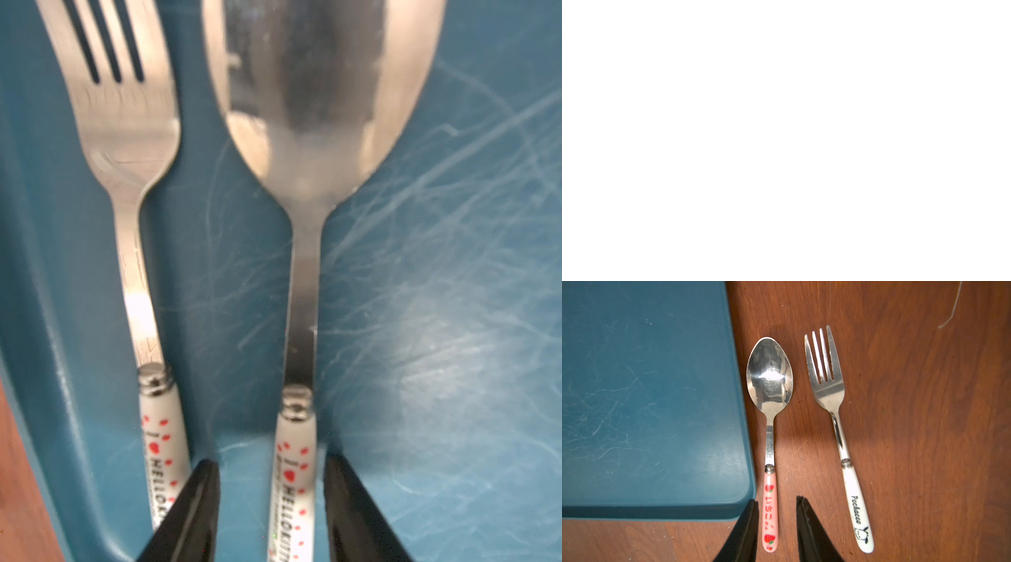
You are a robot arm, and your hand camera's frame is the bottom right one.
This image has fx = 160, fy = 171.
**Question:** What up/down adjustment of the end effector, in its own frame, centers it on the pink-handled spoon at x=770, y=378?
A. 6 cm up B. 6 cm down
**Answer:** A

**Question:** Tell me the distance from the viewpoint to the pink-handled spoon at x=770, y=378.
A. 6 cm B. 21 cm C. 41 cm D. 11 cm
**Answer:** D

